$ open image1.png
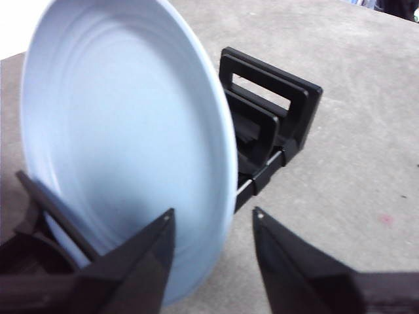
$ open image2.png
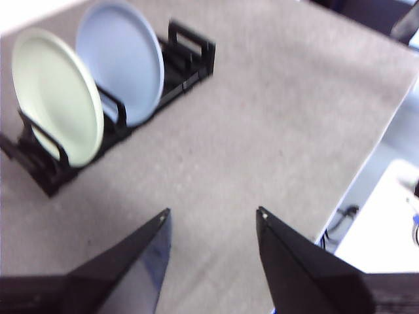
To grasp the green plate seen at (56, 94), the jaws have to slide left.
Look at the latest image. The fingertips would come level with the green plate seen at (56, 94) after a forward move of 35.2 cm.
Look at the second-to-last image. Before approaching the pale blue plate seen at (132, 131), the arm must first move 5.1 cm to the left and 2.3 cm up.
